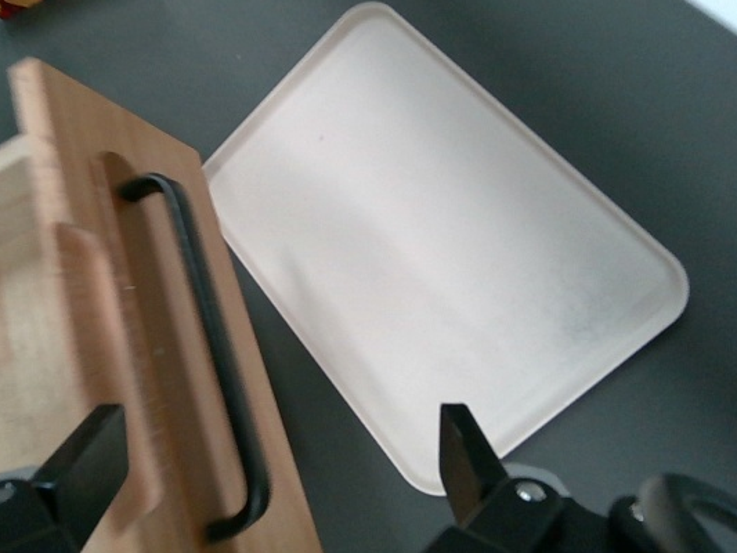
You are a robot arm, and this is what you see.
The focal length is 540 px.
The width of the cream tray at (456, 271) is 10.6 in.
The real-world length of the cream tray at (456, 271) comes to approximately 15.0 in.
The z-distance from the camera to the cream tray at (456, 271) is 17.6 in.
